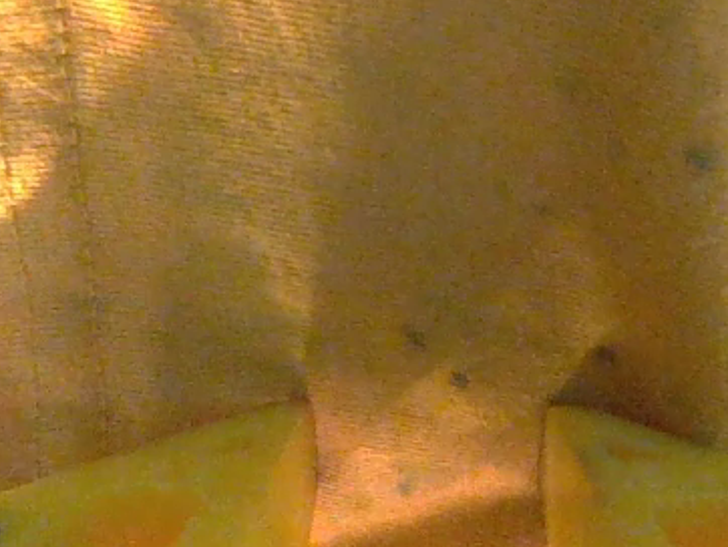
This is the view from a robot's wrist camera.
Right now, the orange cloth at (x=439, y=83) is 4.4 centimeters from the gripper tips.
